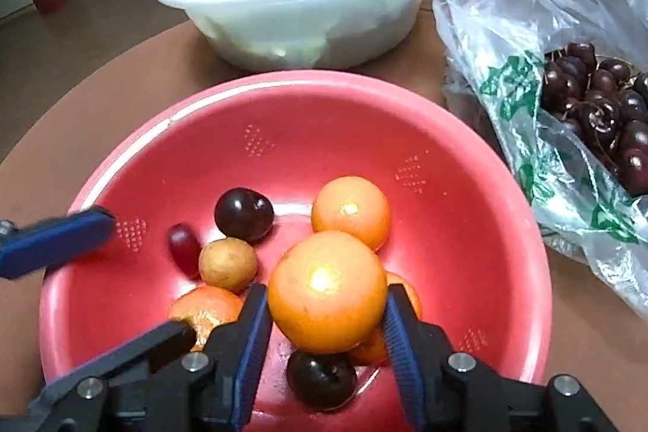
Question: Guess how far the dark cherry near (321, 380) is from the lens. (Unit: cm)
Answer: 12.2

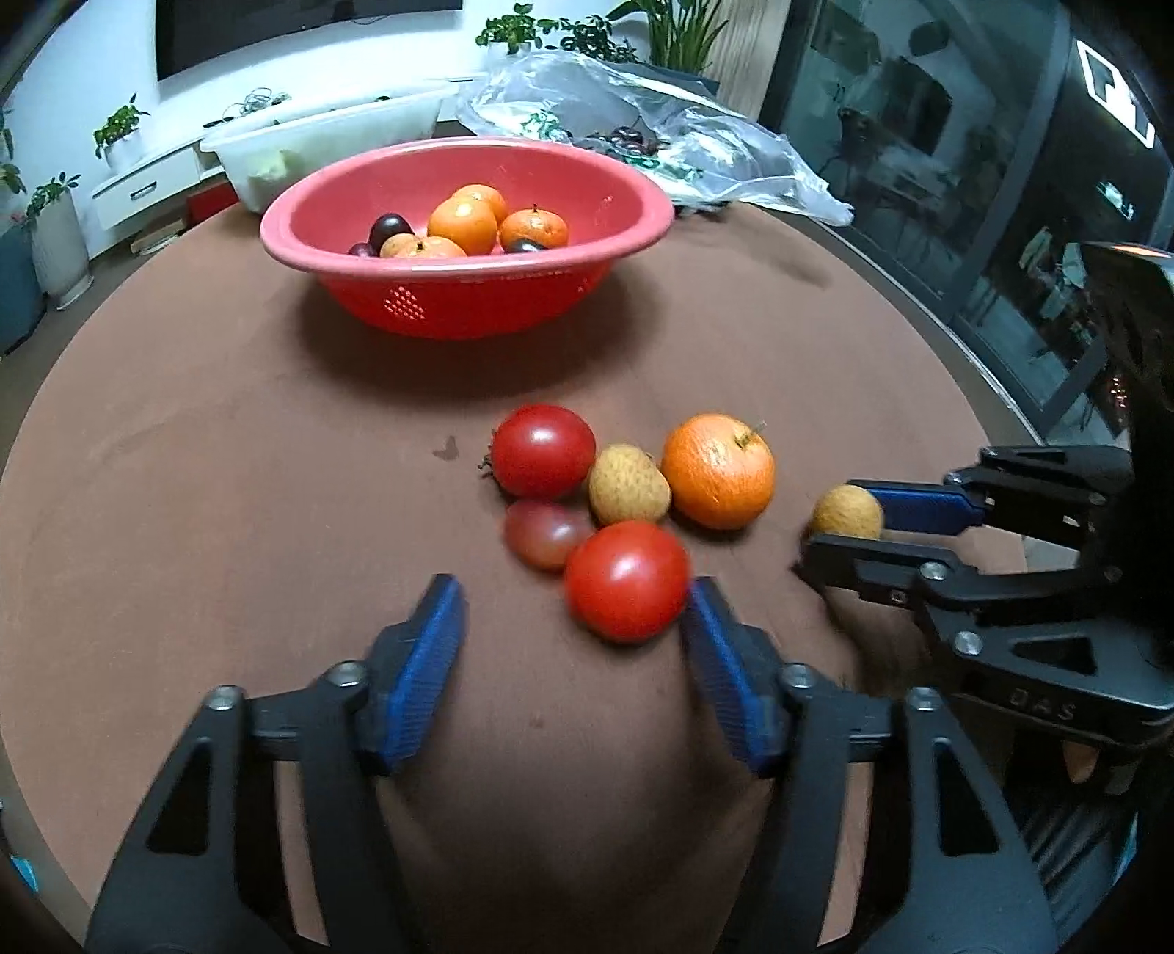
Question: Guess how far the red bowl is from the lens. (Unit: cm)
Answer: 21.1

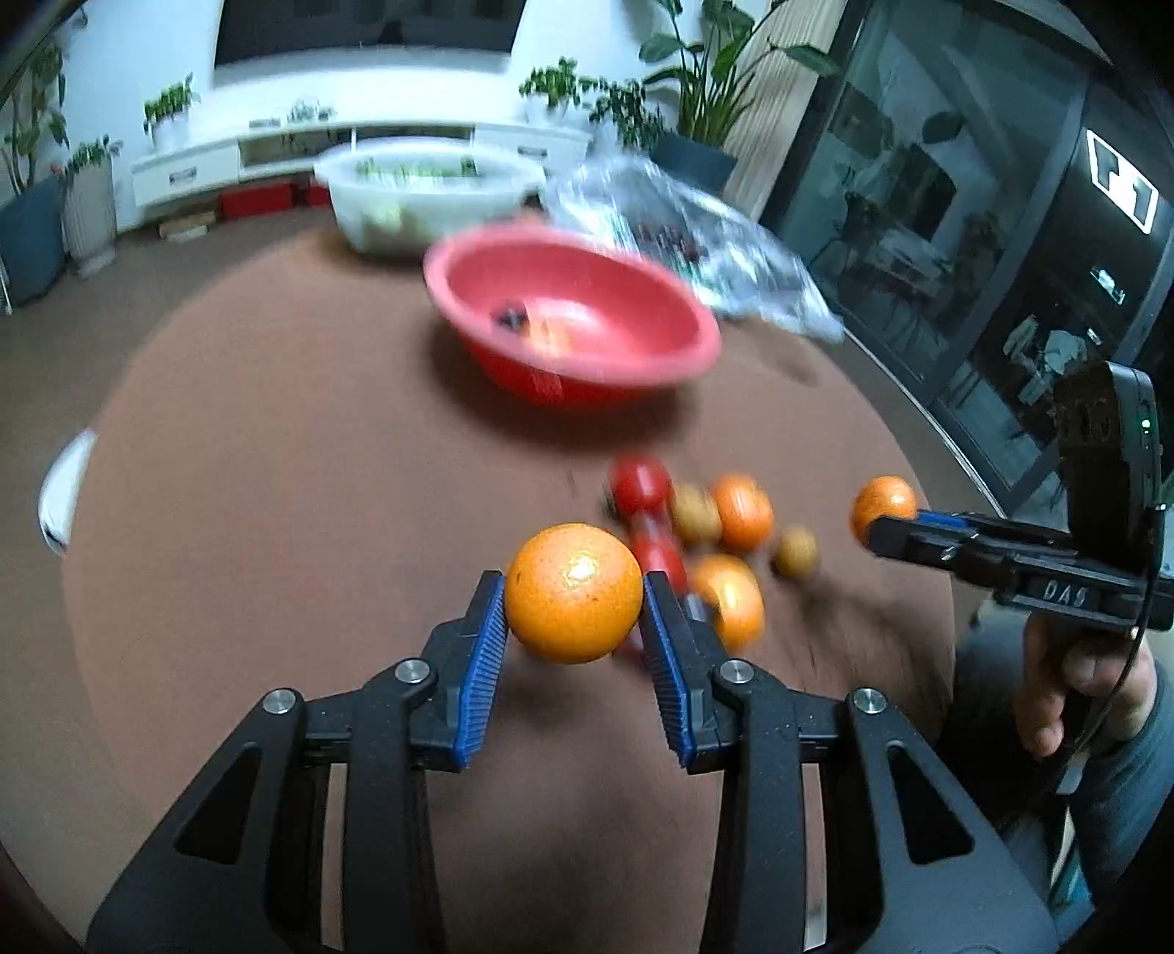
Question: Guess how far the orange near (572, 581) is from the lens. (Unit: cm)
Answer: 10.2

